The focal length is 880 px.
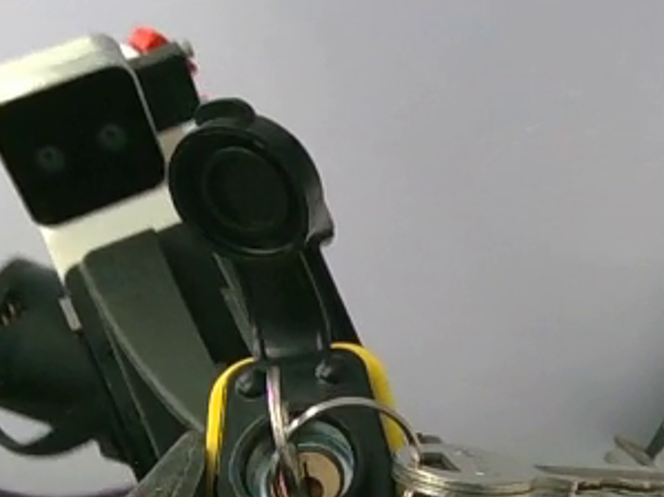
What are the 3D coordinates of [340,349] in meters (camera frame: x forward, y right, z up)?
(0.139, 0.001, -0.016)

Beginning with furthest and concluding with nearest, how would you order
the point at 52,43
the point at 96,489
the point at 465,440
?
the point at 465,440 → the point at 96,489 → the point at 52,43

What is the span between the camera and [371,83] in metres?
0.684

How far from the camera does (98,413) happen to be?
303 millimetres

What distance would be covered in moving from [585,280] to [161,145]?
0.549m

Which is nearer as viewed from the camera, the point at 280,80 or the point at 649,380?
the point at 280,80

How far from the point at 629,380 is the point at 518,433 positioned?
0.109 meters

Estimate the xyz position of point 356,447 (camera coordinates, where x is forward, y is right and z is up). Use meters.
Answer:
(0.126, 0.004, -0.029)

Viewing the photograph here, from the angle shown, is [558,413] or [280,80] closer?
[280,80]

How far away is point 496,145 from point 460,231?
74 mm

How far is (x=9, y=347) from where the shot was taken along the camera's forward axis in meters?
0.301

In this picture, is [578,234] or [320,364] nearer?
[320,364]

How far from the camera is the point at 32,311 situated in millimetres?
306

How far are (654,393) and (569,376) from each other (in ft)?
0.272

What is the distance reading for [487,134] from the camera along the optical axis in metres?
0.701

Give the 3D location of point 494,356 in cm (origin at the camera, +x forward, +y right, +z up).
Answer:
(73.7, 13.9, -9.2)

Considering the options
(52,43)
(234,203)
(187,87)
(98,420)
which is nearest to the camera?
(234,203)

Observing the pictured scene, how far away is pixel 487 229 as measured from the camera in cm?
71.6

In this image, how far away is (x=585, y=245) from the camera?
28.64 inches

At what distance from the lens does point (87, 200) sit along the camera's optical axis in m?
0.251

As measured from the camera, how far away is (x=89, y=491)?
2.279 feet

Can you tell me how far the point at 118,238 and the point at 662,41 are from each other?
59.4 centimetres

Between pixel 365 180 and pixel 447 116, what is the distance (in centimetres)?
8.1
